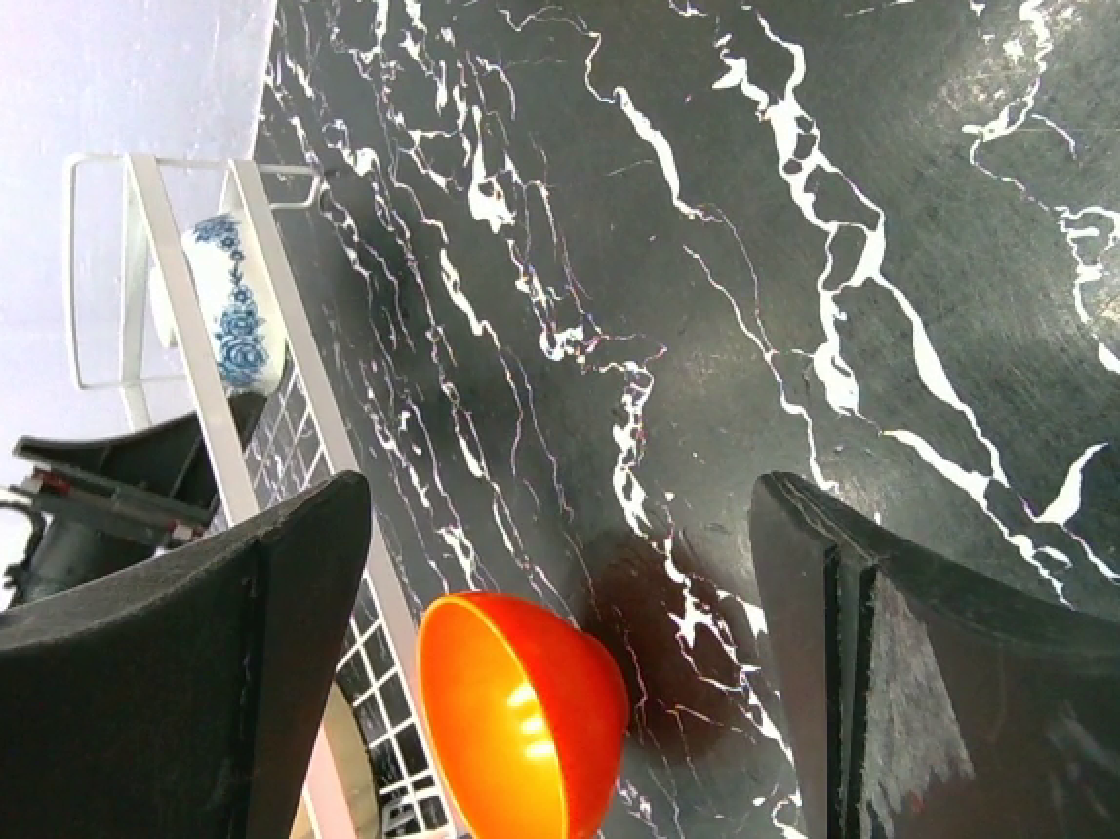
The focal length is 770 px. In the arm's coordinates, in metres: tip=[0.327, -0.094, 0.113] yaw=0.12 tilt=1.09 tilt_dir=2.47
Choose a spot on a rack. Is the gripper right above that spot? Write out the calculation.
Rack: at (334, 426)
Where the gripper would land: (860, 417)
Gap right in the picture: about -0.277 m
Gap up in the picture: about -0.048 m
Picture right, in the arm's axes = (cos(yaw), sin(yaw)) = (cos(0.12), sin(0.12)) = (0.993, 0.120)
Picture up, in the arm's axes = (-sin(yaw), cos(yaw)) = (-0.120, 0.993)
Move = gap right * picture right + gap up * picture up = -0.277 * (0.993, 0.120) + (-0.048) * (-0.120, 0.993) = (-0.269, -0.081) m
Goal = tip + move = (0.327, -0.094) + (-0.269, -0.081) = (0.058, -0.175) m
Length of the move = sqrt((-0.269)^2 + (-0.081)^2) = 0.281 m
Lined up (within 0.02 m)? 0.281 >= 0.02, so no
